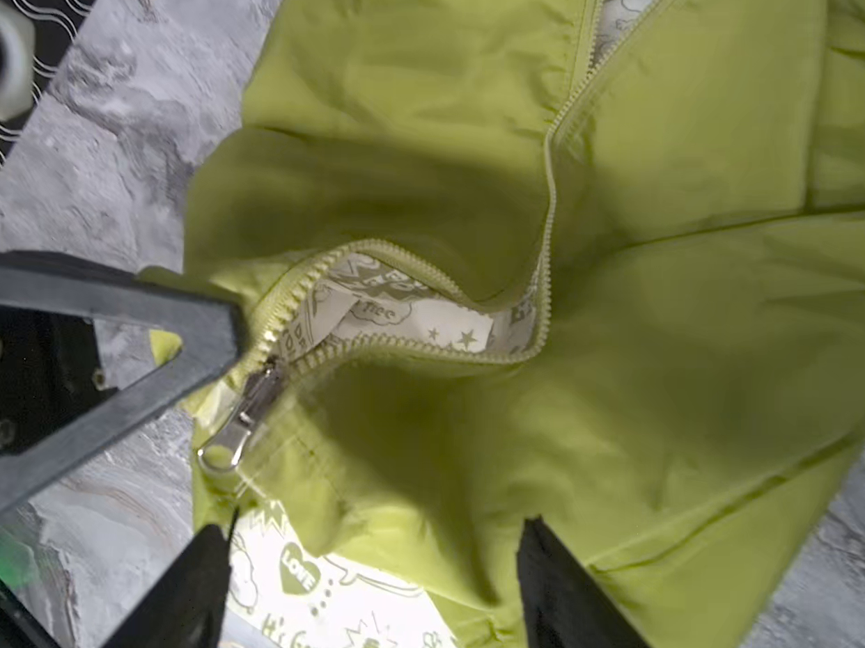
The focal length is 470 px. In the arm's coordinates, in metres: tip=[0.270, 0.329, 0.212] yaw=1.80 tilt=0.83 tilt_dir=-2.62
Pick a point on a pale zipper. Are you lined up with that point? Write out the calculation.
Pale zipper: at (267, 372)
Spot straight below the gripper: (463, 485)
Error right in the image: about -0.037 m
Error up in the image: about 0.037 m
Image right, in the arm's axes = (cos(yaw), sin(yaw)) = (cos(1.80), sin(1.80)) = (-0.227, 0.974)
Image up, in the arm's axes = (-sin(yaw), cos(yaw)) = (-0.974, -0.227)
Move = error right * image right + error up * image up = -0.037 * (-0.227, 0.974) + 0.037 * (-0.974, -0.227) = (-0.028, -0.044) m
Target = tip + move = (0.270, 0.329) + (-0.028, -0.044) = (0.242, 0.285) m
Distance to move = sqrt((-0.028)^2 + (-0.044)^2) = 0.052 m
Lined up (within 0.02 m)? 0.052 >= 0.02, so no
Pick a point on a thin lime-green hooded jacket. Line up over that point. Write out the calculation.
Thin lime-green hooded jacket: at (732, 207)
Spot straight below the gripper: (463, 485)
Error right in the image: about 0.150 m
Error up in the image: about 0.129 m
Image right, in the arm's axes = (cos(yaw), sin(yaw)) = (cos(1.80), sin(1.80)) = (-0.227, 0.974)
Image up, in the arm's axes = (-sin(yaw), cos(yaw)) = (-0.974, -0.227)
Move = error right * image right + error up * image up = 0.150 * (-0.227, 0.974) + 0.129 * (-0.974, -0.227) = (-0.160, 0.117) m
Target = tip + move = (0.270, 0.329) + (-0.160, 0.117) = (0.110, 0.446) m
Distance to move = sqrt((-0.160)^2 + 0.117^2) = 0.198 m
Lined up before the move (within 0.02 m)? 0.198 >= 0.02, so no
